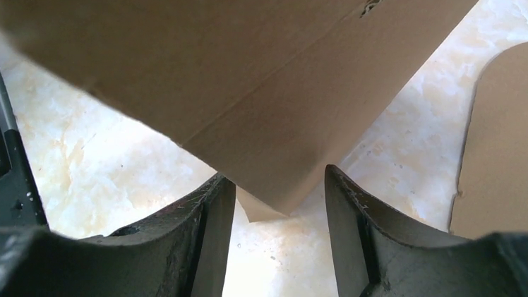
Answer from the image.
How far would the fingers have to move in a straight line to touch the cardboard at <524, 169>? 206 millimeters
